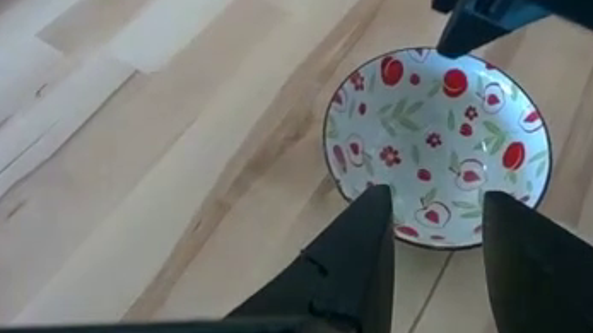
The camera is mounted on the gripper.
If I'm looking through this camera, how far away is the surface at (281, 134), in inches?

13.7 in

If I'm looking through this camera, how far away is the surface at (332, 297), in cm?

6.6 cm

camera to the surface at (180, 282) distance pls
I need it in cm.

31.1 cm

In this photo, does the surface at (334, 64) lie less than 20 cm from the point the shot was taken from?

no

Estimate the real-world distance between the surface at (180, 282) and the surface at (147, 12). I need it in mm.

195 mm

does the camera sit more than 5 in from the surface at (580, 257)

no

